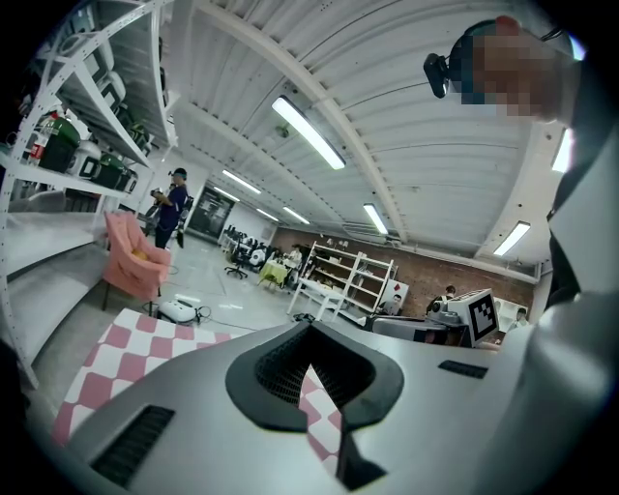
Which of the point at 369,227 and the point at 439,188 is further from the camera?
the point at 369,227

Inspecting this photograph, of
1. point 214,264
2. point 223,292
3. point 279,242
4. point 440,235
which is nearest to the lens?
point 223,292

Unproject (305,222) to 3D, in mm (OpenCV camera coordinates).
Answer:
(-126, -971, 5322)

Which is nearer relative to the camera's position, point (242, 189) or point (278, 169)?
point (278, 169)

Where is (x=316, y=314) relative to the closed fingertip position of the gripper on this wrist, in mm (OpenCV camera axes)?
(190, 1539, 3258)

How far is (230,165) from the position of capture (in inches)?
148.60

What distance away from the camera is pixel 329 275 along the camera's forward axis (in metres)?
4.605

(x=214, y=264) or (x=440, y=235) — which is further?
(x=214, y=264)

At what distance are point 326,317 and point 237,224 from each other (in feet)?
12.927

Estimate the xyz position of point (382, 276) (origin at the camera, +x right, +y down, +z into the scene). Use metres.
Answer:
(2.051, 0.748, 3.777)

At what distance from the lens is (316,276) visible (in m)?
4.964

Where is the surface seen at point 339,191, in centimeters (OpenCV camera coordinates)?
(72.2, -132.2, 320.1)

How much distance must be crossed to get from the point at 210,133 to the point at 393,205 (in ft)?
14.121

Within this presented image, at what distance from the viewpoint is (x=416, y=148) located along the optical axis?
1354mm

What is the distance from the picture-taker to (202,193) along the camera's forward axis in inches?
165.37

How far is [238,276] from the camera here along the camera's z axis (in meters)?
3.778

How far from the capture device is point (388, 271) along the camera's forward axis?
3340 millimetres

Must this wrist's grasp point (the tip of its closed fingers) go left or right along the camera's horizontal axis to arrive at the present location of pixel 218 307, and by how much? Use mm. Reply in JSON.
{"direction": "left", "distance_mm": 1363}

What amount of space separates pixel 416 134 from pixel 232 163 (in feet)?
14.266

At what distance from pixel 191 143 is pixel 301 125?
3.880 metres

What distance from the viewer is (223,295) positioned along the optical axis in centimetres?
236.3

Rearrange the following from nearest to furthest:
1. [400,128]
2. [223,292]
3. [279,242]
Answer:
[400,128] → [223,292] → [279,242]

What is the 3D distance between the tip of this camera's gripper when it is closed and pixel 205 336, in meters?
0.536

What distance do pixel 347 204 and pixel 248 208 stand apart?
127.63 inches

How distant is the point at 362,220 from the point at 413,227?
4.834ft

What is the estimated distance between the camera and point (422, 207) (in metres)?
2.325

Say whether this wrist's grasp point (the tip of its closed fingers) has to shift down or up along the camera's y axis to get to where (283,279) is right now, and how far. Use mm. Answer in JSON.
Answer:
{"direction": "down", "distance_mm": 780}
